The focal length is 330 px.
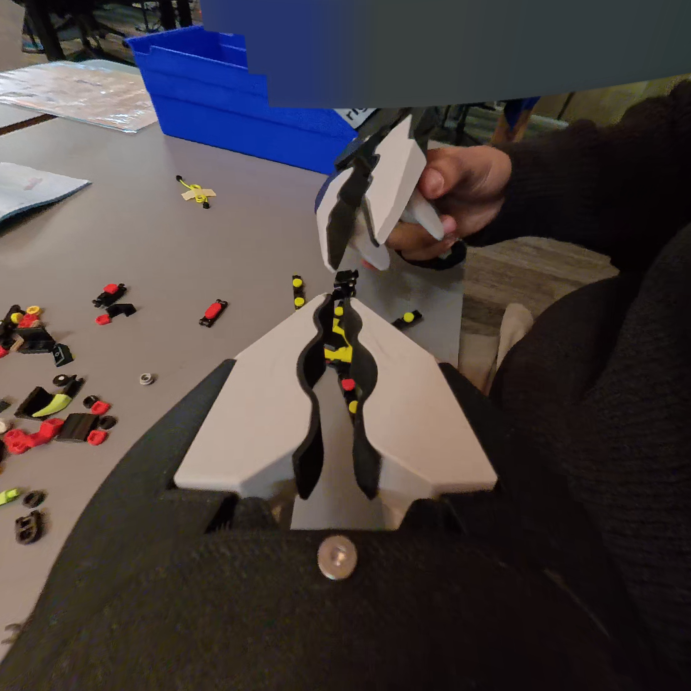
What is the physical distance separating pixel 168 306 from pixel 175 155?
28.2cm

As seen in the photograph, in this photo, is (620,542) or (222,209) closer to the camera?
(620,542)

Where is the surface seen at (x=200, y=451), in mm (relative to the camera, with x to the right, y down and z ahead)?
(-31, 22, 71)

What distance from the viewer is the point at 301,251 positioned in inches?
13.06

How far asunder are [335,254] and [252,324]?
12.2cm

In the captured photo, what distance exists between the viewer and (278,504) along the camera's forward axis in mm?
74

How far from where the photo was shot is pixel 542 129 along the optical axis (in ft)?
10.620

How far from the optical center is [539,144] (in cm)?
26.8

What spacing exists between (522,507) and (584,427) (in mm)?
161

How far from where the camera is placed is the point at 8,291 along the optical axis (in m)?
0.251

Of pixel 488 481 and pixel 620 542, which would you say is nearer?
pixel 488 481

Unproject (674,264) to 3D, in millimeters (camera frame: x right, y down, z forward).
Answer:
(181, -46, 184)

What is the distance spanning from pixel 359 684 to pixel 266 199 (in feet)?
1.357

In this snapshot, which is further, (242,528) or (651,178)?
(651,178)

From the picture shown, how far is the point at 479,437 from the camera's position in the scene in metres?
0.075

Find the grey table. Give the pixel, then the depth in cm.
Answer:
(169,258), 29.8 cm

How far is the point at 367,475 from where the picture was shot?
0.079 metres

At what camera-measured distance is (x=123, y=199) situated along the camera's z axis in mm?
344
